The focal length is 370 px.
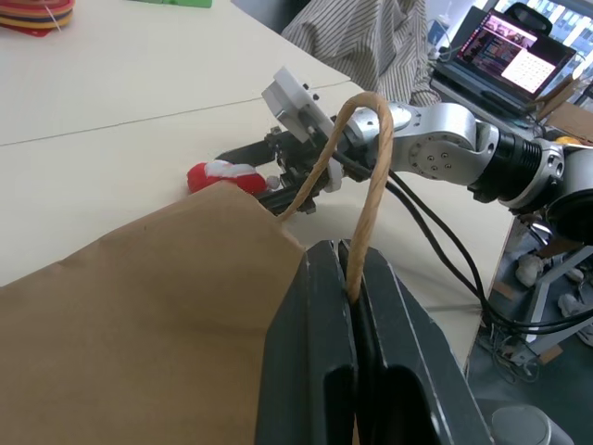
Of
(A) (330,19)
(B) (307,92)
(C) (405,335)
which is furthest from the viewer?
(A) (330,19)

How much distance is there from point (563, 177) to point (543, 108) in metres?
0.853

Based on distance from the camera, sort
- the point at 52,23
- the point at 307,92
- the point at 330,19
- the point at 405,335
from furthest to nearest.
the point at 330,19
the point at 52,23
the point at 307,92
the point at 405,335

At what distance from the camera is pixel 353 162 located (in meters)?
0.292

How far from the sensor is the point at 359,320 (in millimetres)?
66

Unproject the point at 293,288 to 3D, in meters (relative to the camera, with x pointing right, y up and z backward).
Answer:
(-0.001, -0.013, -0.071)

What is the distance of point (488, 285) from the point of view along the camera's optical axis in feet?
1.233

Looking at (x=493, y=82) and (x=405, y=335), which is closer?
(x=405, y=335)

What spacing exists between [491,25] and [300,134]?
1.009 m

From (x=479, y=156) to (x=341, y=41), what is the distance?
82.4cm

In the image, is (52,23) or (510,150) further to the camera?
(52,23)

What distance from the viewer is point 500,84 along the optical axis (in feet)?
3.358

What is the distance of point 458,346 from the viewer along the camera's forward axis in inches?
12.10

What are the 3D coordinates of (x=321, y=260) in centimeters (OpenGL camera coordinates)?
(0.5, -0.8, -7.6)

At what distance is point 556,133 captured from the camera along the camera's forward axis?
0.973 meters

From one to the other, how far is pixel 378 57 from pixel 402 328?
1089 millimetres

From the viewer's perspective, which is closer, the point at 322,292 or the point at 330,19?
the point at 322,292

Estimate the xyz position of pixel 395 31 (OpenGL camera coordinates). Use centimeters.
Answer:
(27.8, 54.6, -103.6)

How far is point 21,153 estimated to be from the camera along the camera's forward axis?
0.932 ft

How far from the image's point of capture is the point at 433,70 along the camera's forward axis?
102.6 cm

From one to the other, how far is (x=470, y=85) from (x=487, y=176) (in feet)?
2.683

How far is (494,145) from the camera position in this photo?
0.305 meters

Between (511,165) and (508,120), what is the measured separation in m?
0.820
